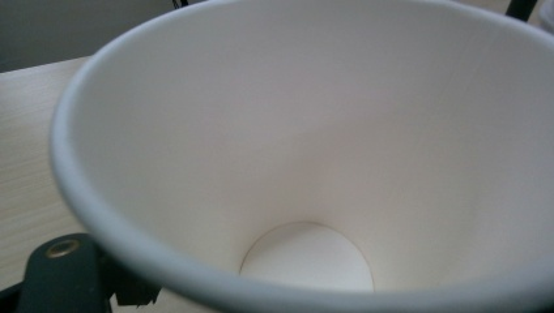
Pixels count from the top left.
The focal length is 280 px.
Give me the depth of the cup at (314,142). I'd estimate 11.1 cm.
From where this photo was taken, how far away is the spot at (37,189)? Close to 18.4 cm.
Which one's further back, the spot at (52,16) or the spot at (292,44)? The spot at (52,16), it's more distant.
How much distance separates the camera from the spot at (60,226)? Around 16.5 cm.
depth from camera for the spot at (21,61) It's roughly 117.4 cm from the lens.
Find the real distance, not the image one, between the cup at (314,142) and the spot at (52,16). That's roughly 147.7 cm.
the depth at the spot at (64,39)? Somewhere near 118.9 cm.
